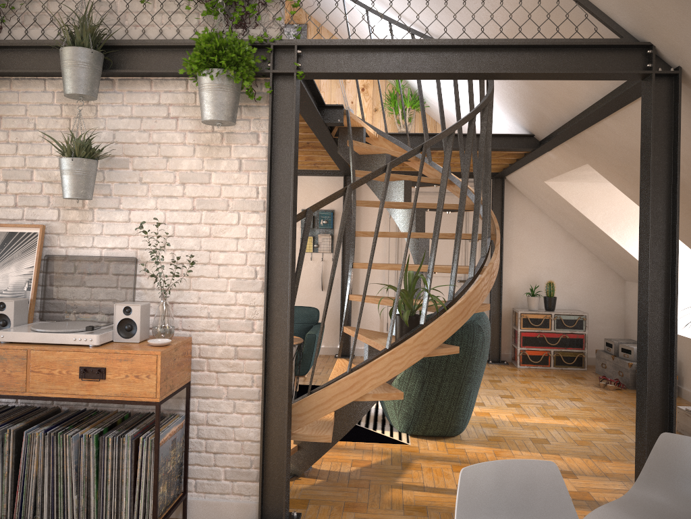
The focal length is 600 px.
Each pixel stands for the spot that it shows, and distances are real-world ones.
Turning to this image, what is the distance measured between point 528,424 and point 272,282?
3007 mm

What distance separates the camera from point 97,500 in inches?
110

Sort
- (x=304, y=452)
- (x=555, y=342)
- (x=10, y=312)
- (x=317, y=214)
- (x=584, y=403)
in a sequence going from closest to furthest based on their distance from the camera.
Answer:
(x=10, y=312)
(x=304, y=452)
(x=584, y=403)
(x=555, y=342)
(x=317, y=214)

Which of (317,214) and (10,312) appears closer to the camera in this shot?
(10,312)

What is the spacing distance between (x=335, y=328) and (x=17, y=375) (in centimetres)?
531

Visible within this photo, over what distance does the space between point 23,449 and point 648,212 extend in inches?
126

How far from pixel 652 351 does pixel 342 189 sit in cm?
179

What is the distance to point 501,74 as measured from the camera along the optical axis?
3.03 meters

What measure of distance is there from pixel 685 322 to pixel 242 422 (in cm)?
522

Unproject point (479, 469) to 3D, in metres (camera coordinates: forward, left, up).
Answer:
(1.69, -0.38, -0.66)

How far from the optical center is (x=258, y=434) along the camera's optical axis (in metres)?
3.16

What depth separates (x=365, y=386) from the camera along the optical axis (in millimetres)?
3257

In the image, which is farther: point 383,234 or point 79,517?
point 383,234

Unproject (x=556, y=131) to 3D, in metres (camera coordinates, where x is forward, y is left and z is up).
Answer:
(4.88, -1.72, 0.84)

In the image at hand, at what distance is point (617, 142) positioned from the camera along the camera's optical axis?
13.8ft

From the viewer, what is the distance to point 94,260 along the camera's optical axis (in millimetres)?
3235

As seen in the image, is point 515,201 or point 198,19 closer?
point 198,19

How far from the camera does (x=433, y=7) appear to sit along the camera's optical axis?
15.1 feet

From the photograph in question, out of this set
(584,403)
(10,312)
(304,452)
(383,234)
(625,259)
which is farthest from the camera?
(625,259)

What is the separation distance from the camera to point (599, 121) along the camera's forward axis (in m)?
4.15

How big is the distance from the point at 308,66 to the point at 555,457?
3173 mm

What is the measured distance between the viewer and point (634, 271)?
6.86 m

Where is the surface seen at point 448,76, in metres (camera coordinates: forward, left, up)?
(3.09, -0.53, 0.81)
